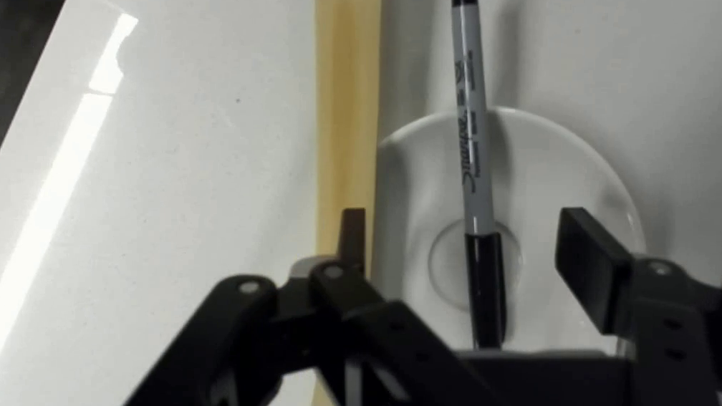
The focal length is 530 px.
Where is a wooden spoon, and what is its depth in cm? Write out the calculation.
Pixel: (347, 88)
Endpoints: (316, 93), (378, 93)
Span in pixels = 378 - 316 = 62 px
Physical span ≈ 2.1 cm
Distance = focal length · physical span / span in pixels = 530 · 2.1 / 62 = 18.0 cm
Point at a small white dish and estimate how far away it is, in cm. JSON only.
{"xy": [574, 160], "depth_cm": 19.4}
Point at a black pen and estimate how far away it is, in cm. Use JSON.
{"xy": [473, 145], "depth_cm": 18.3}
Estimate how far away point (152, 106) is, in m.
0.210
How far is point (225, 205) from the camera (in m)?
0.209
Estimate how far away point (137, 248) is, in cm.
21.0
